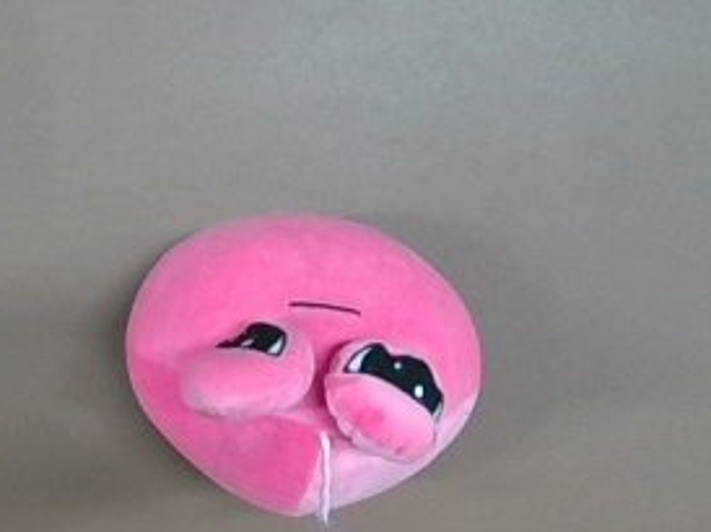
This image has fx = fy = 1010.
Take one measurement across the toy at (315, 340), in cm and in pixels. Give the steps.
Real size: about 15.6 cm
Opposite edges: (192, 464), (406, 249)
Apparent size = sqrt((406 - 192)^2 + (464 - 249)^2) = 303 px
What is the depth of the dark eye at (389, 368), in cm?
46.3
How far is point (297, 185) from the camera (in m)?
0.584
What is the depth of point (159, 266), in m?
0.547
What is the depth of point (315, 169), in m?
0.582
